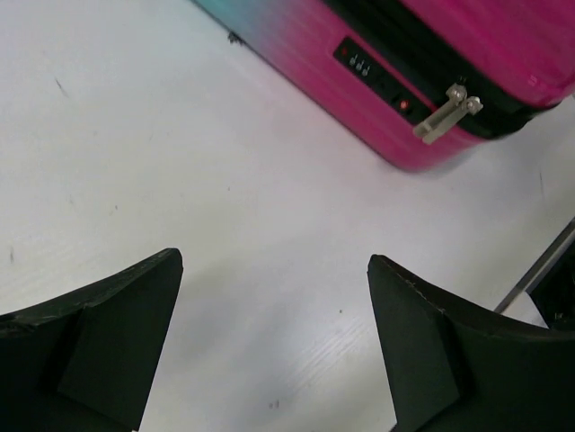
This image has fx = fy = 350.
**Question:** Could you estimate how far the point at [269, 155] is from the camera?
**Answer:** 32.9 cm

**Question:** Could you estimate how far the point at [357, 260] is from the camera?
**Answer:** 33.4 cm

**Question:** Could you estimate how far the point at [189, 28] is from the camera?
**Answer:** 33.3 cm

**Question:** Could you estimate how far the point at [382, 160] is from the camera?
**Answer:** 38.4 cm

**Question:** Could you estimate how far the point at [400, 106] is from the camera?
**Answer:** 31.0 cm

